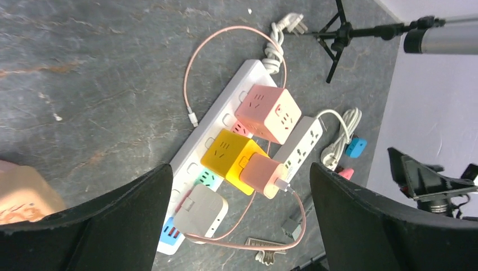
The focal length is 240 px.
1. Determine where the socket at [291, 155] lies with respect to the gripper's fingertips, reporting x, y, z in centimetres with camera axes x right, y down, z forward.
[9.4, 1.8, 31.6]
